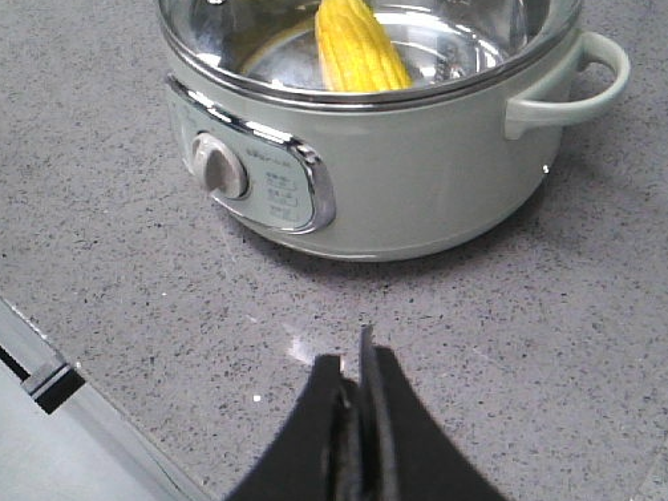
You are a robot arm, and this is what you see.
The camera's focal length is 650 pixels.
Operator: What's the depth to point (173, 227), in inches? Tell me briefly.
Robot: In camera coordinates, point (173, 227) has a depth of 17.4 in.
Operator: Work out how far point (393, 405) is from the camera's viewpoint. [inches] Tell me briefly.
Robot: Point (393, 405) has a depth from the camera of 3.7 in.
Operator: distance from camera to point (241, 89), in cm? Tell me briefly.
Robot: Along the camera's viewing axis, point (241, 89) is 31.8 cm out.
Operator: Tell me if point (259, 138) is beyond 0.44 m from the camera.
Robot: No.
